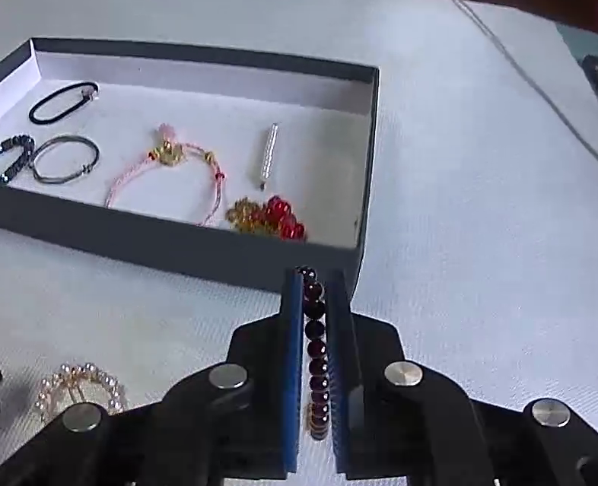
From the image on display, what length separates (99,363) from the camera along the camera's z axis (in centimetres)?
19.5

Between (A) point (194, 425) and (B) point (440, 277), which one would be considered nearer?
(A) point (194, 425)

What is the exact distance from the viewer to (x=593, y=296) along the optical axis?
9.00 inches

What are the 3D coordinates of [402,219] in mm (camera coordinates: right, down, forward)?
(59, -13, 264)

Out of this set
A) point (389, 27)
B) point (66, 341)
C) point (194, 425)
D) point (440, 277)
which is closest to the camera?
point (194, 425)

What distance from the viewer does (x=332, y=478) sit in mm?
169

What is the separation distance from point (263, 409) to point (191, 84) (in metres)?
0.304

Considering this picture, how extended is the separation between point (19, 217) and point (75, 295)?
0.057 m

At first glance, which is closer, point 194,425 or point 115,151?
point 194,425

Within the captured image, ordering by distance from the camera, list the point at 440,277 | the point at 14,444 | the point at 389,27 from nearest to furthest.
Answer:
the point at 14,444, the point at 440,277, the point at 389,27

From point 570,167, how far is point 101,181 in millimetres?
326

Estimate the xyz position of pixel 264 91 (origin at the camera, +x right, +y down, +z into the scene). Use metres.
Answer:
(-0.026, -0.110, 0.328)

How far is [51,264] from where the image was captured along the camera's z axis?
229 millimetres

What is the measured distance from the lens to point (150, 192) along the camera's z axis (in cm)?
26.5

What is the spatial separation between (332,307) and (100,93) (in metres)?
0.311

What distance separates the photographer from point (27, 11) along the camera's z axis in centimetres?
46.9

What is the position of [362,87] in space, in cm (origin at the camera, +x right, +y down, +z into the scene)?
(4.5, -10.8, 31.3)

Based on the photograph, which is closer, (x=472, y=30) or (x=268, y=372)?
(x=268, y=372)

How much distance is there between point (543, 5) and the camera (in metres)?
0.926

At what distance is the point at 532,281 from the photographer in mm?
235

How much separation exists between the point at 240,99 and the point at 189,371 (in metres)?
0.213

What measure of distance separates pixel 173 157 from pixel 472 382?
0.212 meters

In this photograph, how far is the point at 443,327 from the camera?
218 mm
